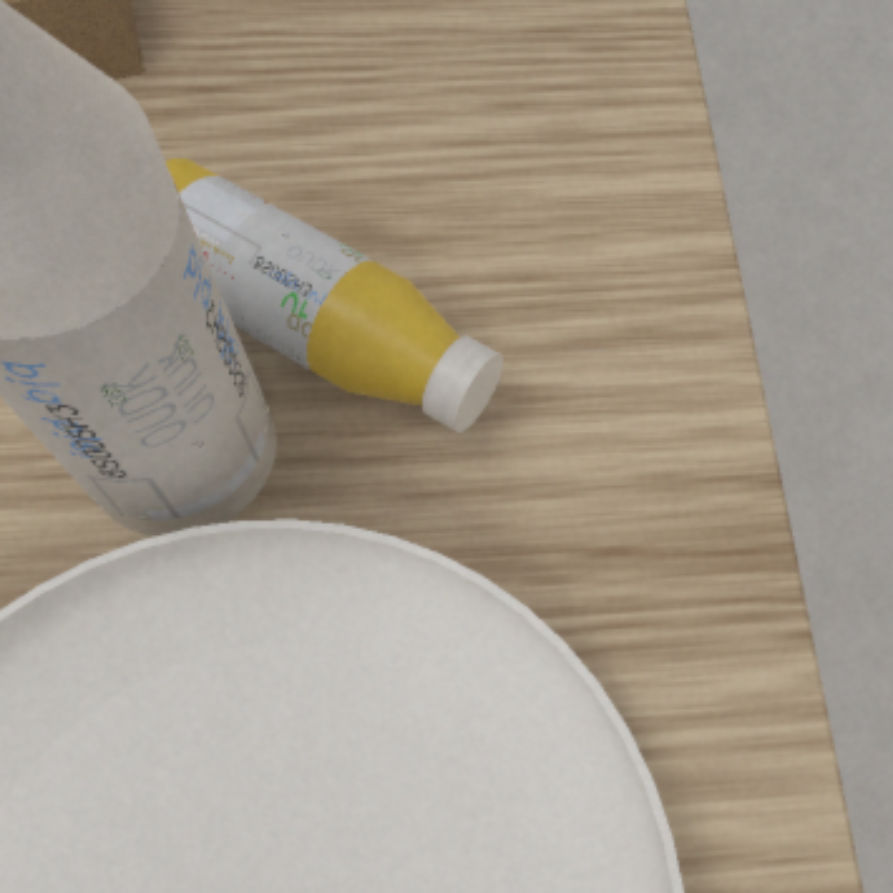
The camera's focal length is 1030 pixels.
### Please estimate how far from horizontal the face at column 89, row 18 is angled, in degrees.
90

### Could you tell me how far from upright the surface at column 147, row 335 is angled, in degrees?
0

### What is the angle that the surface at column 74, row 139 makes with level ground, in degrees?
65

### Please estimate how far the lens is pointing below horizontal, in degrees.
64

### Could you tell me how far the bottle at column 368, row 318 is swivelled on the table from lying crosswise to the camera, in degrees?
34

